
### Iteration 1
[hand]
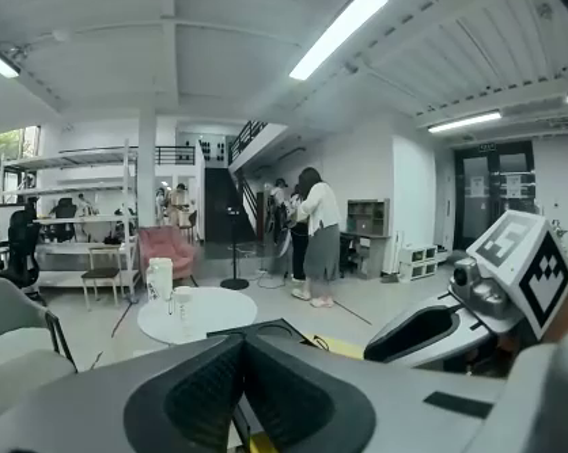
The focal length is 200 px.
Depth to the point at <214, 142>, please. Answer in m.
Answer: 6.35 m
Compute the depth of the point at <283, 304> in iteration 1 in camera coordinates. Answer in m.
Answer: 2.41 m

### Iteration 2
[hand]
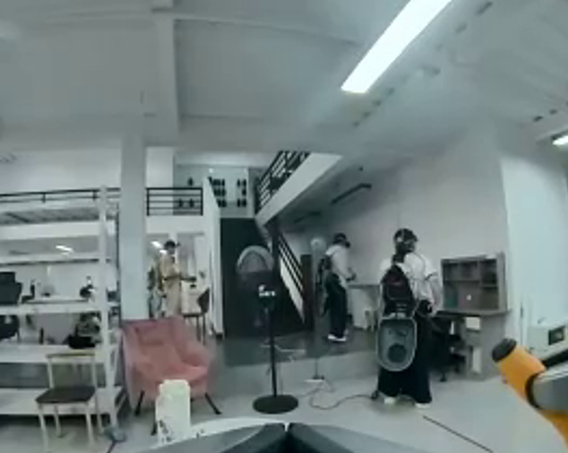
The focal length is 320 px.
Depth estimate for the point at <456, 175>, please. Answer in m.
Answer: 3.75 m

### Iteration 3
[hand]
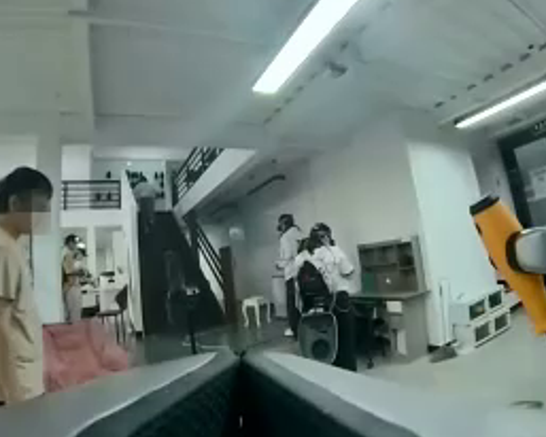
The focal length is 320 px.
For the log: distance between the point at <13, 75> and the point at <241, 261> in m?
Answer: 4.72 m
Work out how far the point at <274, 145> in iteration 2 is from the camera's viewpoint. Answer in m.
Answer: 3.53 m
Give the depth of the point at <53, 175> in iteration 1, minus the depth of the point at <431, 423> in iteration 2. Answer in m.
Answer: 2.49 m
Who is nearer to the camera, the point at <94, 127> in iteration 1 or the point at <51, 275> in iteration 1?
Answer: the point at <51, 275> in iteration 1
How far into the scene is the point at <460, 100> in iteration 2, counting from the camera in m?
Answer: 3.05 m
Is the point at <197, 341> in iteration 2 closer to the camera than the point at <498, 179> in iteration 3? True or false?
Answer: true
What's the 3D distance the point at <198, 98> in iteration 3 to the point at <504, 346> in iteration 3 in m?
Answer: 4.10 m
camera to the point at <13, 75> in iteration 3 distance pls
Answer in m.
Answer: 1.97 m
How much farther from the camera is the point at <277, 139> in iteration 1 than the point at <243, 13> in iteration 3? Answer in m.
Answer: 2.15 m
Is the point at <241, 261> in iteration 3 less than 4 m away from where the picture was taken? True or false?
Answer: false
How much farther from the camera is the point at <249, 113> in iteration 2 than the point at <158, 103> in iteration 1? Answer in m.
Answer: 0.93 m
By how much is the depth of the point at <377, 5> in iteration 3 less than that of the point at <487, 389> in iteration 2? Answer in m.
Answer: 0.64 m
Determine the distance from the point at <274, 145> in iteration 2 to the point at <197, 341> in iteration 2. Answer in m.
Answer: 2.18 m
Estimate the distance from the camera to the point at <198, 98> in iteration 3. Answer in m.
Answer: 2.95 m
